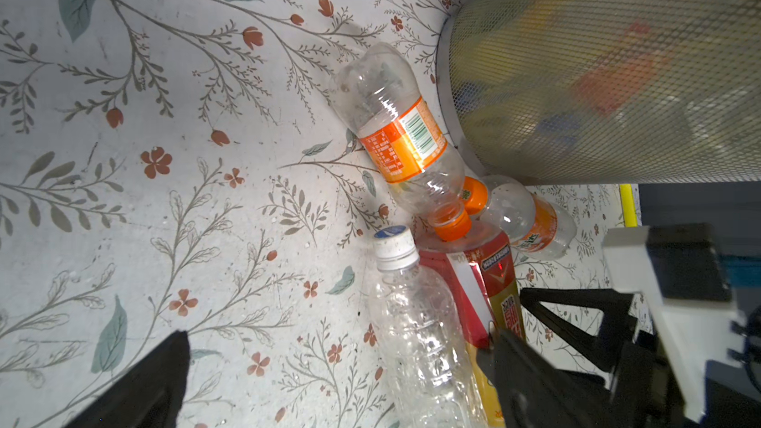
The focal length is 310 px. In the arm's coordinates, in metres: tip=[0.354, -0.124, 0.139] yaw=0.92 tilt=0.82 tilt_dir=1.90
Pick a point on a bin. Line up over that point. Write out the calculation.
Bin: at (612, 64)
Spot straight below the gripper: (237, 290)
Offset right in the picture: about 0.201 m
Offset up in the picture: about 0.138 m
Picture right, in the arm's axes = (cos(yaw), sin(yaw)) = (cos(0.92), sin(0.92)) = (0.606, 0.796)
Picture up, in the arm's axes = (-sin(yaw), cos(yaw)) = (-0.796, 0.606)
Move = offset right * picture right + offset up * picture up = 0.201 * (0.606, 0.796) + 0.138 * (-0.796, 0.606) = (0.012, 0.244) m
New position = tip + move = (0.354, -0.124) + (0.012, 0.244) = (0.366, 0.120) m
Distance to move = sqrt(0.012^2 + 0.244^2) = 0.244 m
Lined up to begin with (within 0.02 m)? 0.244 >= 0.02, so no
